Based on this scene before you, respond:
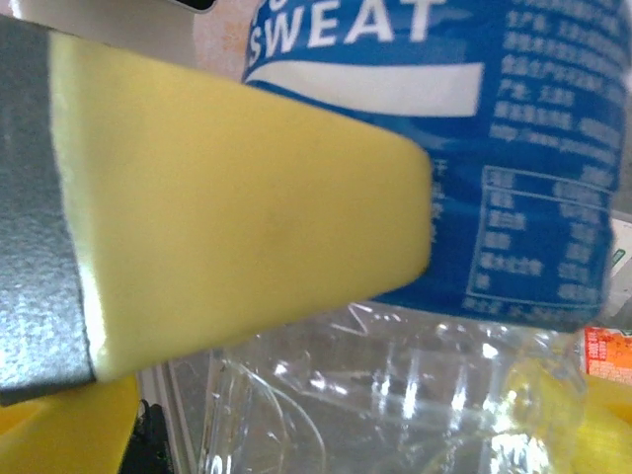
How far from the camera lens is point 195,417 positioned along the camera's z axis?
52.5 centimetres

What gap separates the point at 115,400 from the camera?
0.085m

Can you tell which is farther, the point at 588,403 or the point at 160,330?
the point at 588,403

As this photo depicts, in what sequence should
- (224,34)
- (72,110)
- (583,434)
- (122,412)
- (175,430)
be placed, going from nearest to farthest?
(72,110) → (583,434) → (122,412) → (175,430) → (224,34)

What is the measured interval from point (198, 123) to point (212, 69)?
0.683m

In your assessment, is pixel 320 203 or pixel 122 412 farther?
pixel 122 412

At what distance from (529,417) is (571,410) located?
0.053 feet

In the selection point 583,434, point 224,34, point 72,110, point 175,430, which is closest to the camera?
point 72,110

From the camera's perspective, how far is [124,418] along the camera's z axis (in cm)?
8.9

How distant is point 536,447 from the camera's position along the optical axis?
0.271 ft

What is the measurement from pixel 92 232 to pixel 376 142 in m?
0.031

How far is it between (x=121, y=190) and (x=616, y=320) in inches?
15.88

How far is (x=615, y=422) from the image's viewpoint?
2.51 inches

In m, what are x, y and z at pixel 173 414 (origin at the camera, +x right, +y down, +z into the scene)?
(-0.208, 0.256, 0.543)

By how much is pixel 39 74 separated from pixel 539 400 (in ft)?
0.328

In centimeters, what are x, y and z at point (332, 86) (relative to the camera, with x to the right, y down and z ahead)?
(0.2, -2.2, 5.7)

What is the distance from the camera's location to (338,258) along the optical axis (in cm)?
4.2

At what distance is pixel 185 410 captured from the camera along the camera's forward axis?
54.1 centimetres

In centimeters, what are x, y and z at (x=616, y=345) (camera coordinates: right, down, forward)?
(20.9, 7.8, 26.9)

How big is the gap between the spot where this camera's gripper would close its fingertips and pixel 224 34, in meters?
0.670

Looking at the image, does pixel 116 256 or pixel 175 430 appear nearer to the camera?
pixel 116 256

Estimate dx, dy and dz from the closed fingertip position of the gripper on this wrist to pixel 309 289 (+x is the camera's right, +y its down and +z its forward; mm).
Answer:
(-1, -29, -52)

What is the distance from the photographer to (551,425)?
0.253 feet

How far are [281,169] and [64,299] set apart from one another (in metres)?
0.028

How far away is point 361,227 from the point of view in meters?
0.043

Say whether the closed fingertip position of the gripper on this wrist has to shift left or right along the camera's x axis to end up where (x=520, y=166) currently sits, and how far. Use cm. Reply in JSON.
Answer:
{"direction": "right", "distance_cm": 2.6}

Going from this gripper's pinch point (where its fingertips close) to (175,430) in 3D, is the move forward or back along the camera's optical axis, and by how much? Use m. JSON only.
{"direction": "forward", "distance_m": 0.431}
